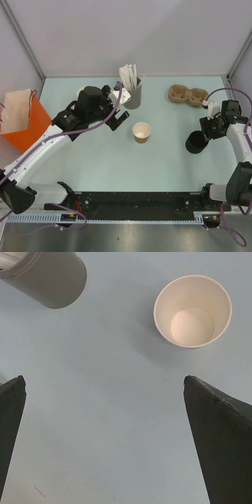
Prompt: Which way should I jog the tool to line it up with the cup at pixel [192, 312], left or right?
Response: right

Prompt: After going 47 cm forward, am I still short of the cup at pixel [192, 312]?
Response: No.

